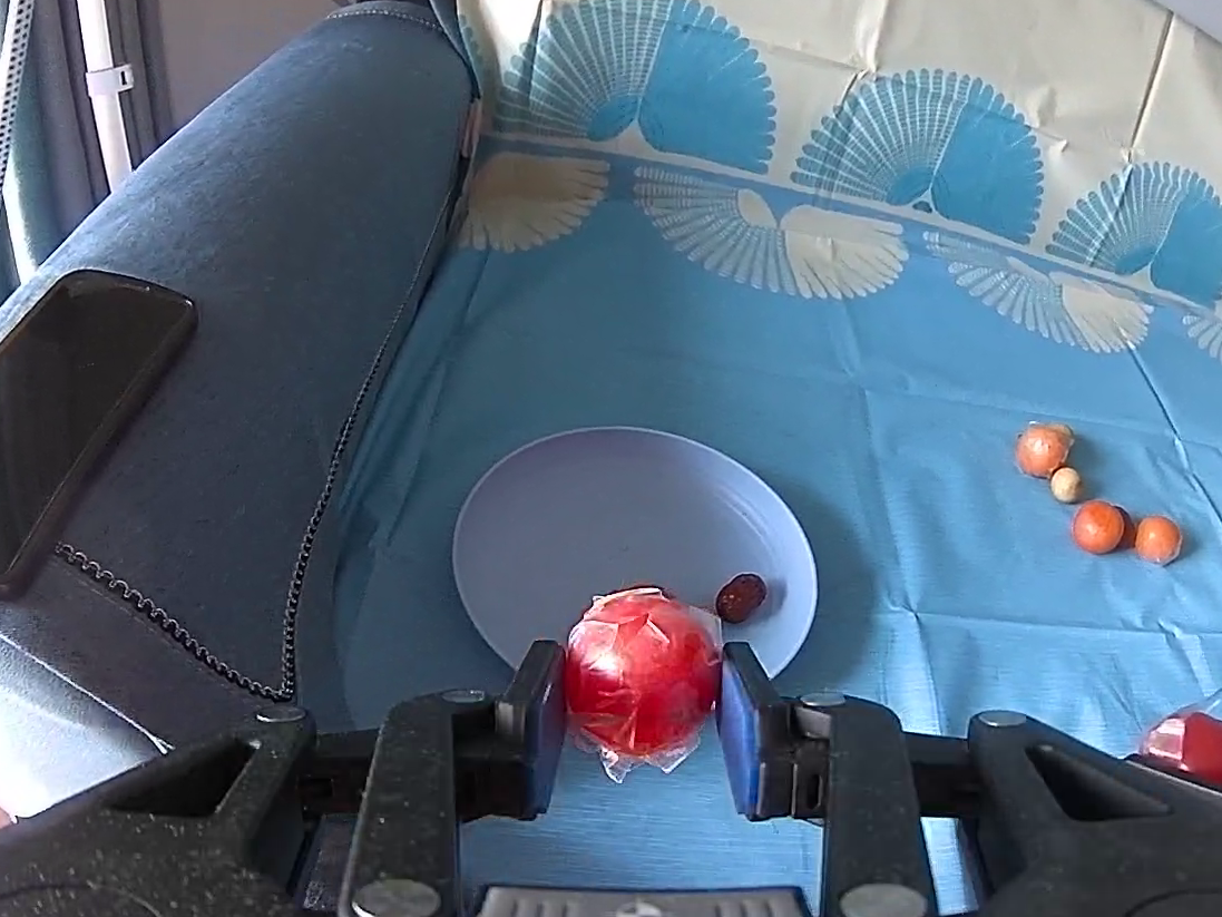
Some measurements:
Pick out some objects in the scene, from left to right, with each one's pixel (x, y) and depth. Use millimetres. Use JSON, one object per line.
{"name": "light blue plate", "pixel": [566, 519], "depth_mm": 472}
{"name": "dark red date", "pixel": [745, 593], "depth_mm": 441}
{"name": "small orange fruit", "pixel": [1042, 449], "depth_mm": 563}
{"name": "small orange fruit", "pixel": [1098, 526], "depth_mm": 516}
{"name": "small orange fruit", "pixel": [1159, 540], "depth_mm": 517}

